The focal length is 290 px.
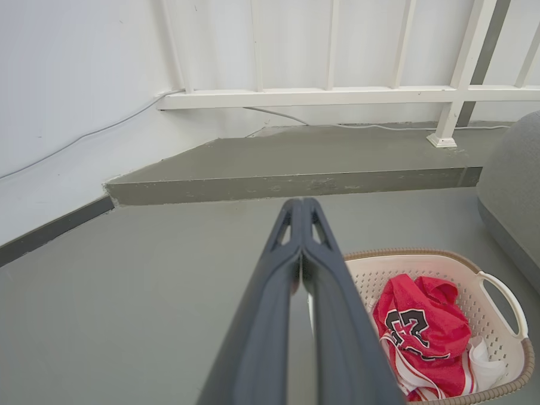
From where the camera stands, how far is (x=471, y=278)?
18.31 inches

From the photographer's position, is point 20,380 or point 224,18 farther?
point 224,18

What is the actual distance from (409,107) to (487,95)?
26.0 centimetres

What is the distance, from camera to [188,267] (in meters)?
0.669

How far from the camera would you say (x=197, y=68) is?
2.722 feet

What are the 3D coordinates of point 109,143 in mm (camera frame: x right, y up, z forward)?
(-409, 152, 760)

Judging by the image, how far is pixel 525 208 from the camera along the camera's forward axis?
0.507 metres

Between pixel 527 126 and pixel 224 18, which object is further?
pixel 224 18

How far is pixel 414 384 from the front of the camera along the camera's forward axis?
1.377ft

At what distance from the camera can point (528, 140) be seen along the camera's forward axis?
19.93 inches

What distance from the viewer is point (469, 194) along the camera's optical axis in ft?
2.680

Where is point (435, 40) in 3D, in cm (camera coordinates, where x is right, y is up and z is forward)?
(55.6, 54.6, 91.6)

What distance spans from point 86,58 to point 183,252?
1.573ft

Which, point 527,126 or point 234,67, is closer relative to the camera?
point 527,126

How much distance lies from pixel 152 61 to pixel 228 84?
242mm

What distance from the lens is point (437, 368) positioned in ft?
1.373

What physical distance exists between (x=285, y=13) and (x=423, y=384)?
0.985m

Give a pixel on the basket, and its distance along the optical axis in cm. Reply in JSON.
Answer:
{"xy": [483, 321], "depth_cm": 43.7}
